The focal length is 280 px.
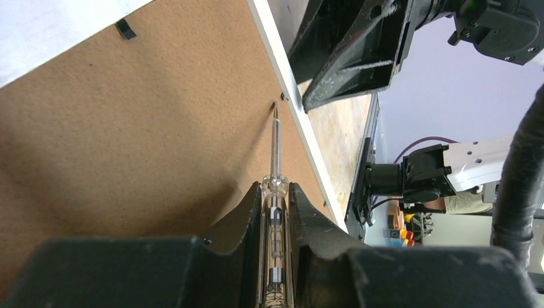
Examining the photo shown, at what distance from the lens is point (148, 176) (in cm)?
10.8

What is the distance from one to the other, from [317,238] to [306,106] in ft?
0.469

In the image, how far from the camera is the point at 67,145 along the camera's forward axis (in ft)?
0.278

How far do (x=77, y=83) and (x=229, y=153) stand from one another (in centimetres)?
8.2

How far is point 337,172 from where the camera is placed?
0.396 meters

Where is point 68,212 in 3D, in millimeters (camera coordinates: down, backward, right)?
(18, -85, -64)

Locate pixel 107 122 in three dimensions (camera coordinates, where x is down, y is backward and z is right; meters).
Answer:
(-0.011, -0.096, -0.059)

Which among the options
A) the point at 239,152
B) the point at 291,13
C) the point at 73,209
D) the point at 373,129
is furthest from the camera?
the point at 373,129

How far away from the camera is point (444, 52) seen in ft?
2.085

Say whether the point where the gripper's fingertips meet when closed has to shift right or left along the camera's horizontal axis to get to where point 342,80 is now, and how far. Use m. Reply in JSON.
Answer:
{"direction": "right", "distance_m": 0.052}

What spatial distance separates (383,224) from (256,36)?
72.3 centimetres

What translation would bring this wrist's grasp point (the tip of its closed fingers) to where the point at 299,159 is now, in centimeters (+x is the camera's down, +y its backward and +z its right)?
(-1.5, -9.1, 2.0)

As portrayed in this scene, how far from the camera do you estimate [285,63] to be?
212 millimetres

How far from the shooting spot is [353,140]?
491 mm

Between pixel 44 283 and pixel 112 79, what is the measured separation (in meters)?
0.087

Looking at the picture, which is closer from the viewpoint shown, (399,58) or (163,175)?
(163,175)

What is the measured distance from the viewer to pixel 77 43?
9.0 centimetres

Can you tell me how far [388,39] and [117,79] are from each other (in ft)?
0.626

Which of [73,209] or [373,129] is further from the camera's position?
[373,129]

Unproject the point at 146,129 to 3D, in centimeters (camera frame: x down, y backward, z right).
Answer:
(-1.0, -11.0, -5.2)

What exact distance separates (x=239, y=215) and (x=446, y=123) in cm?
80.9

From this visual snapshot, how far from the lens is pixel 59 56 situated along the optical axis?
86mm

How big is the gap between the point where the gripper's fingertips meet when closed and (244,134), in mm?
43

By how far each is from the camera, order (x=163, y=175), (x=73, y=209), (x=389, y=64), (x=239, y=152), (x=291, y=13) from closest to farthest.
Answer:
(x=73, y=209), (x=163, y=175), (x=239, y=152), (x=389, y=64), (x=291, y=13)

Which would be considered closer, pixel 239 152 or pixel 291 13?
pixel 239 152

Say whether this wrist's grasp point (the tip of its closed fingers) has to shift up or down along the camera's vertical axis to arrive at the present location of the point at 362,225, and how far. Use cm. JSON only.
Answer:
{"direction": "down", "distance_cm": 11.1}

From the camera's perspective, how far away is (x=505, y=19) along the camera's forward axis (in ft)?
0.754
